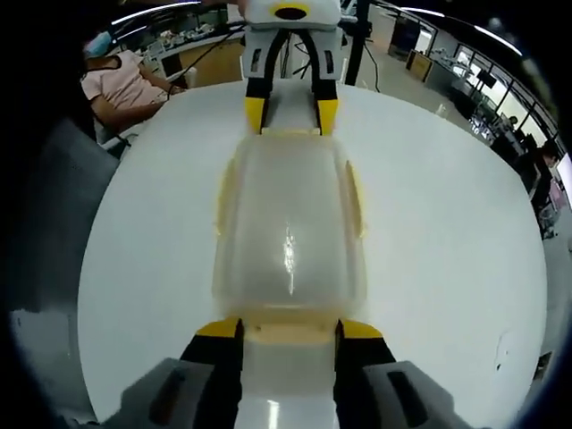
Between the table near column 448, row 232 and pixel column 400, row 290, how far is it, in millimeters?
about 99 mm
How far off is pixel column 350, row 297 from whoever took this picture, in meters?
about 0.119 m
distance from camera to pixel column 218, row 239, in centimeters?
about 14.0 cm
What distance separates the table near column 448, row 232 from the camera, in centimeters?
about 15.2 cm
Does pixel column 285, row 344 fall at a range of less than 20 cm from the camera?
yes
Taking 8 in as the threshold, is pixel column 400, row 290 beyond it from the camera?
no
